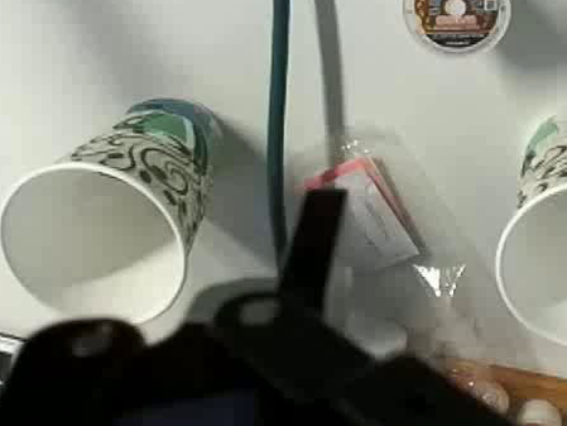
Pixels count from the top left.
How much distance lies between the point at (461, 412) and the point at (528, 341), point to point in cm? Digits only. Answer: 48.1
Does the gap between the lens and the point at (501, 316) exceed 40 cm? Answer yes or no. Answer: Yes.
Distance from camera: which is greater, the point at (157, 291) or the point at (461, 412)? Answer: point at (157, 291)
I'd like the distance from the camera to the point at (114, 139). (Unit: cm) Digits only. Answer: 47.5
Pick the nearer of the point at (163, 410) and the point at (549, 396). Answer: point at (163, 410)
